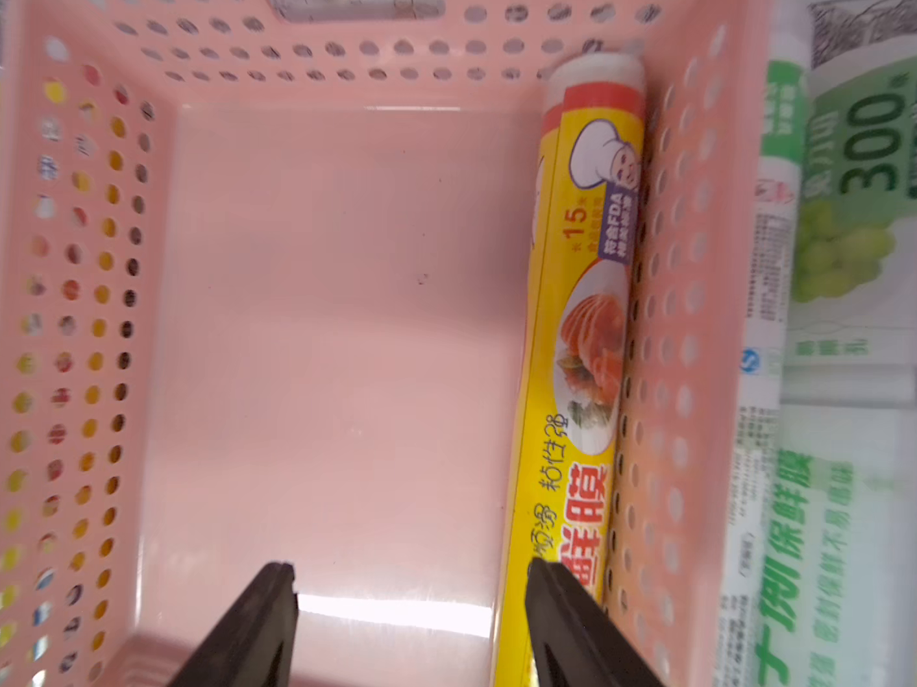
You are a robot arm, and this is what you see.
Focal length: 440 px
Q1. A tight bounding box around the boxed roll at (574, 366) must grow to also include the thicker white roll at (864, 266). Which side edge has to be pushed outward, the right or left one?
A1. right

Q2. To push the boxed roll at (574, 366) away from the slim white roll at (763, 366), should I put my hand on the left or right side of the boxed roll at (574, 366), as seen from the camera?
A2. right

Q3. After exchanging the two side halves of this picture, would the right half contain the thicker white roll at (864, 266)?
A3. no

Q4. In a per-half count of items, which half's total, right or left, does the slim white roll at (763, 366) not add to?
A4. left

